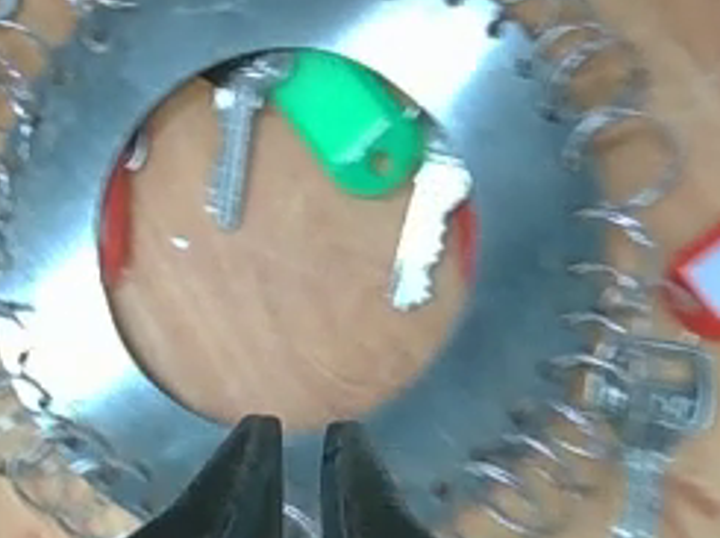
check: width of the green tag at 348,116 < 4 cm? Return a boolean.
true
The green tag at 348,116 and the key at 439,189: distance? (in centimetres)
2.6 cm
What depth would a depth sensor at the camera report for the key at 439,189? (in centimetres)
25.6 cm
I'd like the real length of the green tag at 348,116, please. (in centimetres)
3.5 cm
